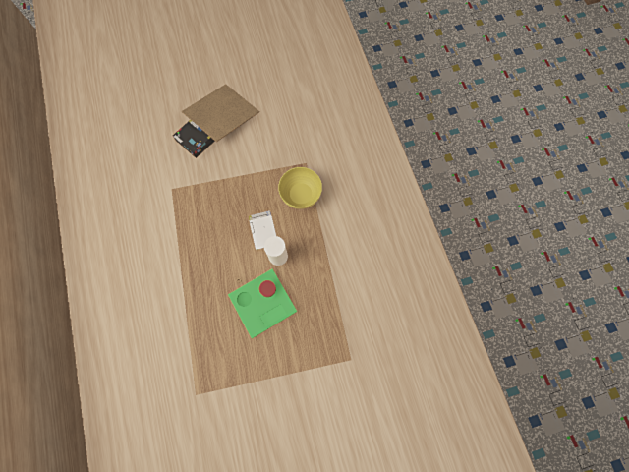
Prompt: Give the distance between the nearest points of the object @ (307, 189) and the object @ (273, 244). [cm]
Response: about 9.2cm

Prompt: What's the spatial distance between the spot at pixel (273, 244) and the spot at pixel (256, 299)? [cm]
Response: about 14.0cm

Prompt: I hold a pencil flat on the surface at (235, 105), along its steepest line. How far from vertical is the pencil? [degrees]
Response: about 77°

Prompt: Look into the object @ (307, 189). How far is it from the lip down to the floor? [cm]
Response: about 3.9cm

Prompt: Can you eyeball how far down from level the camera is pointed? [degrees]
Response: about 73°

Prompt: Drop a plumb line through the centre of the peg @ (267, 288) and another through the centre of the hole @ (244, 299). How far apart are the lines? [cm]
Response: about 5.7cm

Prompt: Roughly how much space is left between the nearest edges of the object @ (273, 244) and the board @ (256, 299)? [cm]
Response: about 1.1cm

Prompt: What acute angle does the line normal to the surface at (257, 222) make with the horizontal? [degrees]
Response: about 90°

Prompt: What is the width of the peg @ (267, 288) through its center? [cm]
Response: about 3.7cm

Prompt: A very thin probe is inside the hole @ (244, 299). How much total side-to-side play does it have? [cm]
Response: about 3.3cm

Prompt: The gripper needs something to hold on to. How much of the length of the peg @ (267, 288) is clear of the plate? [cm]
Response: about 1.3cm

